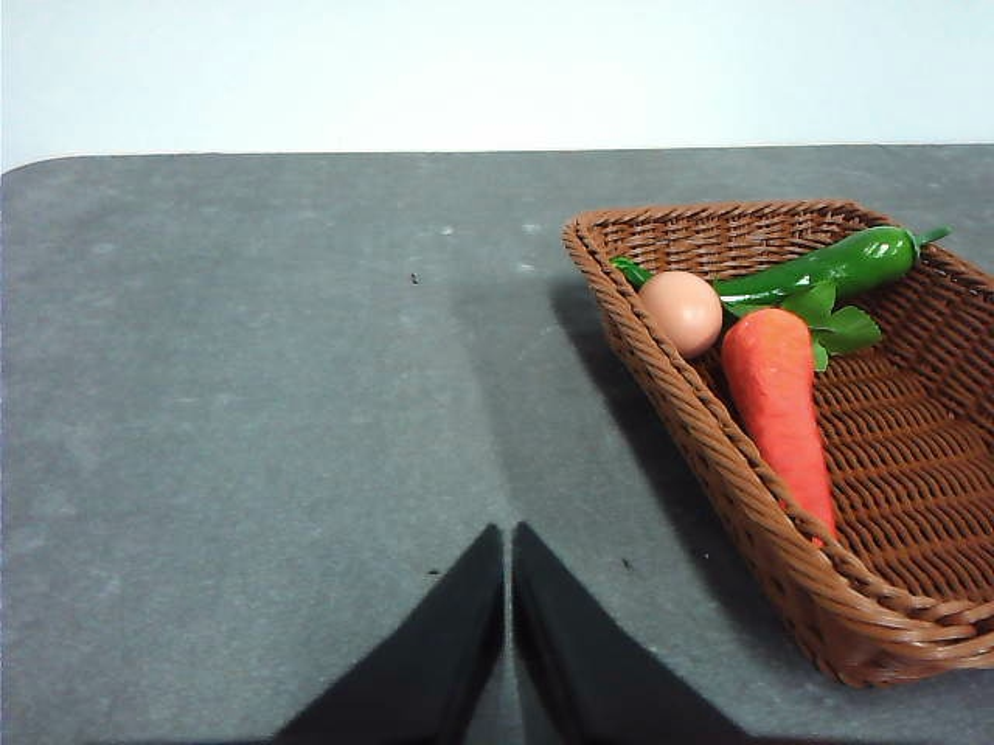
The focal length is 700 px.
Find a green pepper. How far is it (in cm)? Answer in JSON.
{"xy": [872, 256], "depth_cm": 37.8}
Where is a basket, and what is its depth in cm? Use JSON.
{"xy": [889, 606], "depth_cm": 18.2}
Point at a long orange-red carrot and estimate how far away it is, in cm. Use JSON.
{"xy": [768, 357], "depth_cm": 31.1}
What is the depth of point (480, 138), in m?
0.702
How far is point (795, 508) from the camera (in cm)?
20.9
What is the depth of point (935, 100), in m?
0.759
